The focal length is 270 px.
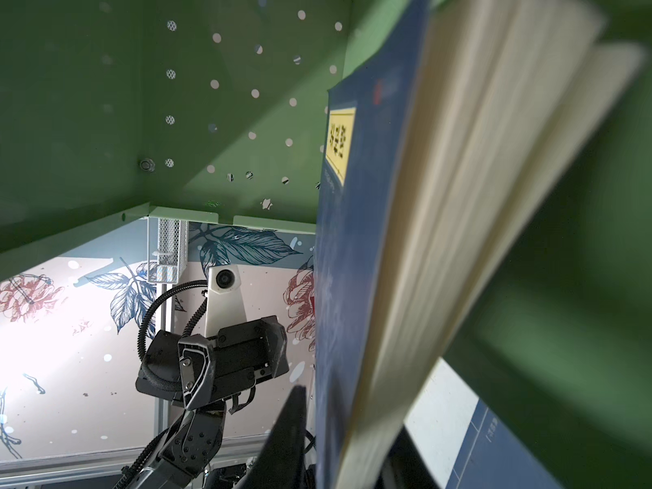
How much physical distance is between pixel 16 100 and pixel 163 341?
0.32 m

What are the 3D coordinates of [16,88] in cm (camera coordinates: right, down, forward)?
(-12.1, -5.8, 11.3)

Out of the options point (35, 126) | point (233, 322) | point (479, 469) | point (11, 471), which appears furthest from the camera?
point (11, 471)

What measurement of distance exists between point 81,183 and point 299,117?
5.98 inches

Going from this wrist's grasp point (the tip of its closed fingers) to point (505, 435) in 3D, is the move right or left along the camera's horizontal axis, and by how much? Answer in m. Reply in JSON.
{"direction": "right", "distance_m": 0.121}

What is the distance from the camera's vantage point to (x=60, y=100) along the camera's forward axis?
13.7cm

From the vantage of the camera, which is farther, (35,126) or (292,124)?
(292,124)

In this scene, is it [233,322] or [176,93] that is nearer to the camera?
[176,93]

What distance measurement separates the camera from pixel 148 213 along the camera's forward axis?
215 millimetres

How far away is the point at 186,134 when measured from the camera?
0.718ft

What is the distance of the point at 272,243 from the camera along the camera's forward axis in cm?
65.5

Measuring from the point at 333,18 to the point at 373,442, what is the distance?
0.26 metres

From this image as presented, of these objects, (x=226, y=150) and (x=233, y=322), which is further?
(x=233, y=322)

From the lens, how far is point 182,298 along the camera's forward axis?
640 millimetres

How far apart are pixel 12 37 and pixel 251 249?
1.791ft

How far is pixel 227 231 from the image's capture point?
24.70 inches

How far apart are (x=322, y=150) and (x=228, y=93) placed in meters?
0.08

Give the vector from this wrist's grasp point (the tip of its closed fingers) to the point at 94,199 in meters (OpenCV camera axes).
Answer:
(-0.134, -0.073, 0.066)

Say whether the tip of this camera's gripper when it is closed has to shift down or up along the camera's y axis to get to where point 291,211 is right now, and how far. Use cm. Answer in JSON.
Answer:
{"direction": "up", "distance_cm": 7.7}

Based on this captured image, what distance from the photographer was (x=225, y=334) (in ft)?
1.08

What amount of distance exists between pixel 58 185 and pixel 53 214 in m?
0.01

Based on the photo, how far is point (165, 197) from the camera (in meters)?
0.22

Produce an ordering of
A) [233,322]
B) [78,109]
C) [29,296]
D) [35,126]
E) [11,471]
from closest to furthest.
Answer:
[35,126] → [78,109] → [233,322] → [29,296] → [11,471]

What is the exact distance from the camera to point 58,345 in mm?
614

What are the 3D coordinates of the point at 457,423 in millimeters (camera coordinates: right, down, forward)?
(116, 148, 241)

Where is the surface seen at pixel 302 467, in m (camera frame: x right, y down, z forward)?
(-0.006, 0.055, 0.074)

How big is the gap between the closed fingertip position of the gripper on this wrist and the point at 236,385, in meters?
0.26
